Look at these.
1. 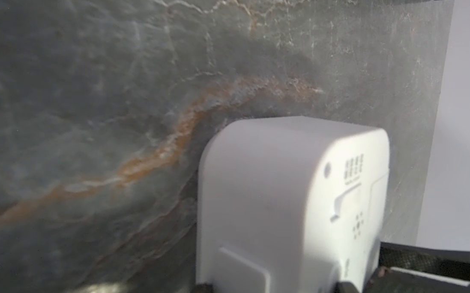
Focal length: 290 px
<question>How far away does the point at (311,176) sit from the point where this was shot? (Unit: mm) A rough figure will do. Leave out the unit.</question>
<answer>76</answer>
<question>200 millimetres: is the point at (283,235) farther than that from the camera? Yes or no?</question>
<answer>No</answer>
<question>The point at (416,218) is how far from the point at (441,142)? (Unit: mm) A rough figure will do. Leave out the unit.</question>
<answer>160</answer>
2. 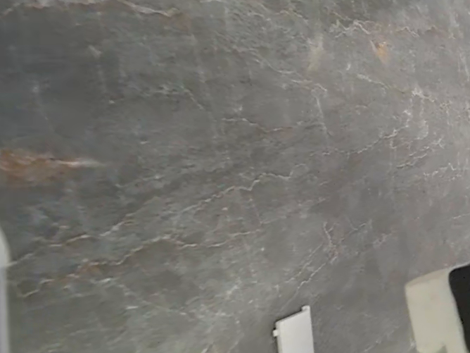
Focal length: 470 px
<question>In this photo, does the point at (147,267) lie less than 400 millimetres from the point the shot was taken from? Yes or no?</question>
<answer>Yes</answer>
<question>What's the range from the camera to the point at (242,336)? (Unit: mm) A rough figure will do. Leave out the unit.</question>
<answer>216</answer>
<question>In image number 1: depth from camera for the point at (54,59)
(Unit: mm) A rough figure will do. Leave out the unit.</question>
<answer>70</answer>
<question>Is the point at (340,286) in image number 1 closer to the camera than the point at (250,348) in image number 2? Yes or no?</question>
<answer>Yes</answer>
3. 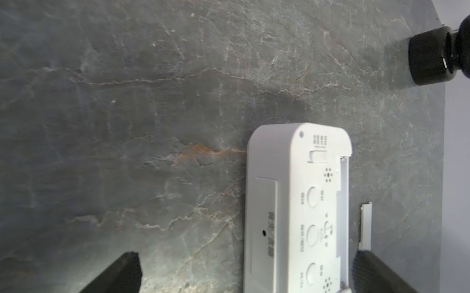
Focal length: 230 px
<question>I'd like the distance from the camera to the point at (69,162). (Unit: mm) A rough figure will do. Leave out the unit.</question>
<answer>111</answer>
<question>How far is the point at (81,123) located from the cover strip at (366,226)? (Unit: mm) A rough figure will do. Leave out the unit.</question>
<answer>316</answer>
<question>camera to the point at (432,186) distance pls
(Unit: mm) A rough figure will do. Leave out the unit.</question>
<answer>484</answer>
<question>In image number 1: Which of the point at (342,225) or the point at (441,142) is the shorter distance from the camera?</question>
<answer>point at (342,225)</answer>
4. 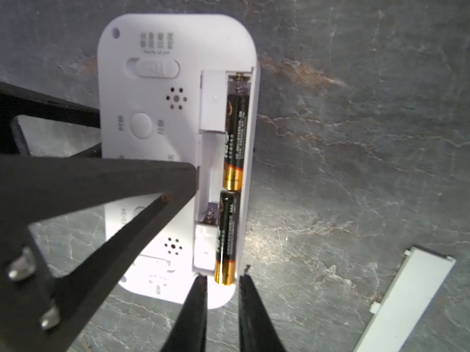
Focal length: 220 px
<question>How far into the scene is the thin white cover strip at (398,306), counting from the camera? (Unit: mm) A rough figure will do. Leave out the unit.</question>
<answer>159</answer>
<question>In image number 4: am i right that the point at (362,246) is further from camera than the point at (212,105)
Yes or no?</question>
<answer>Yes</answer>
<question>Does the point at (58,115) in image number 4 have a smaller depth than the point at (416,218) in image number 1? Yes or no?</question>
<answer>Yes</answer>
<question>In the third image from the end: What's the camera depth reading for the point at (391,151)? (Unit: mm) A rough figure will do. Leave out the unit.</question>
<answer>321</answer>
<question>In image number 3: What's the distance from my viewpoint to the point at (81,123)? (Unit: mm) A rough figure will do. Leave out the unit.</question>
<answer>114</answer>
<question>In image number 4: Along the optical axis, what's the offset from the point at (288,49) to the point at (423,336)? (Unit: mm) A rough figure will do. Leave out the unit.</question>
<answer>34</answer>
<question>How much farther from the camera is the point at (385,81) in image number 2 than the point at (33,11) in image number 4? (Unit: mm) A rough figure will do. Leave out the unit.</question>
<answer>185</answer>
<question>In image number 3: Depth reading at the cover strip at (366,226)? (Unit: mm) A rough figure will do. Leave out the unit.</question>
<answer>287</answer>
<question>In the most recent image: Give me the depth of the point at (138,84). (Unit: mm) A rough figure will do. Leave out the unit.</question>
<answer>97</answer>
